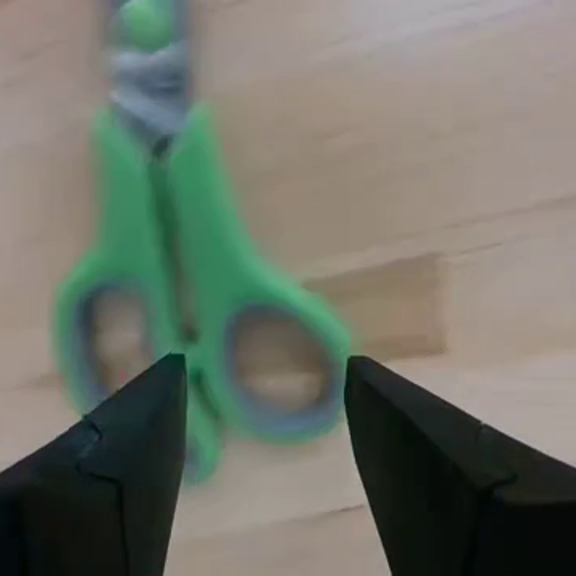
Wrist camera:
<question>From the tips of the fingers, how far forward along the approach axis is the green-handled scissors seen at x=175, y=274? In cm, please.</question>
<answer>The gripper's remaining advance to be level with the green-handled scissors seen at x=175, y=274 is 2.5 centimeters.</answer>
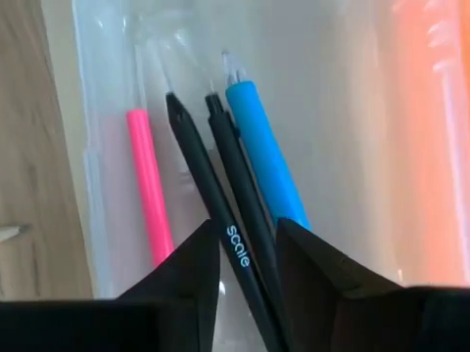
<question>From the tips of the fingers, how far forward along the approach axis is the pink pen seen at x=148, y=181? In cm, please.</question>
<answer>The gripper's remaining advance to be level with the pink pen seen at x=148, y=181 is 3.1 centimeters.</answer>
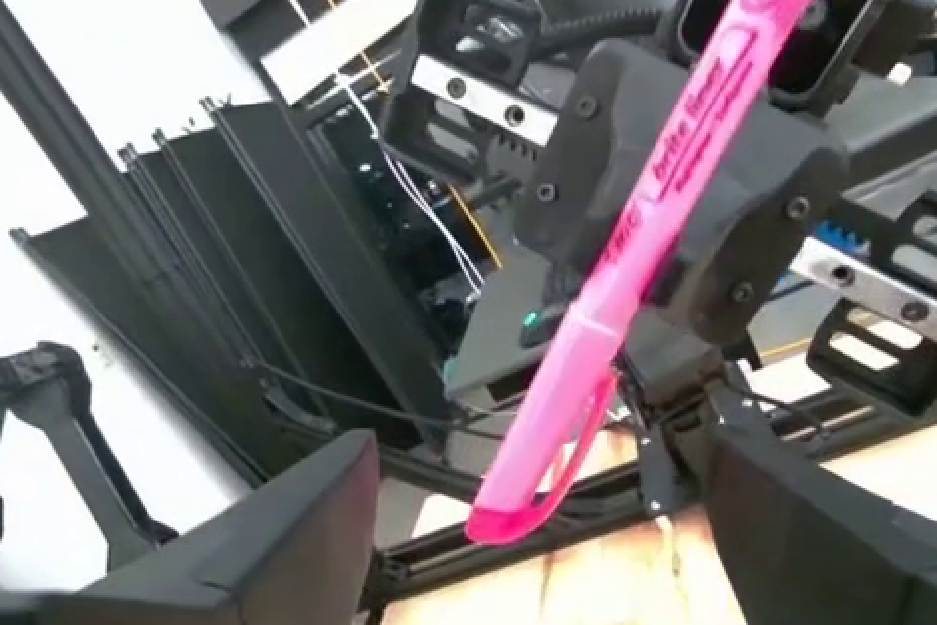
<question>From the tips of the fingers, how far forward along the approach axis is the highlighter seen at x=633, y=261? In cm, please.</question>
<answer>The gripper's remaining advance to be level with the highlighter seen at x=633, y=261 is 1.1 centimeters.</answer>
